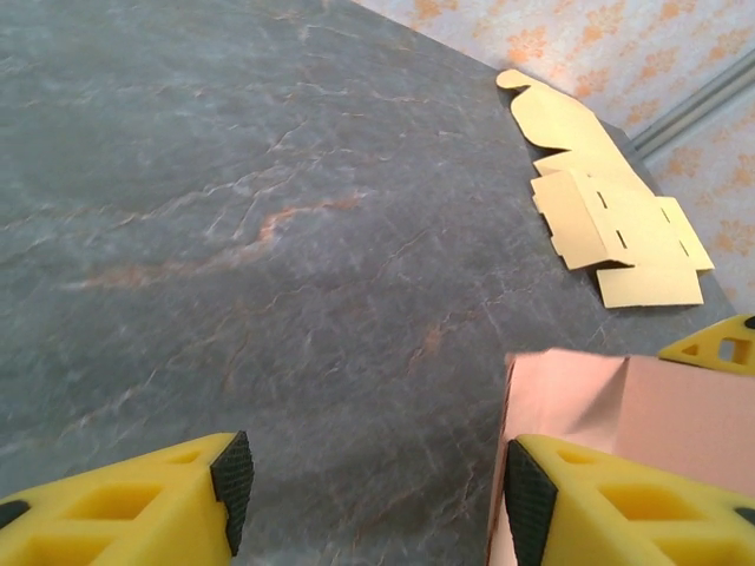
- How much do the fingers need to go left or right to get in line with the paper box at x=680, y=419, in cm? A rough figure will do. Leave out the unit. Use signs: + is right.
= 9
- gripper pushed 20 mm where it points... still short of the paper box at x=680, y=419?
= yep
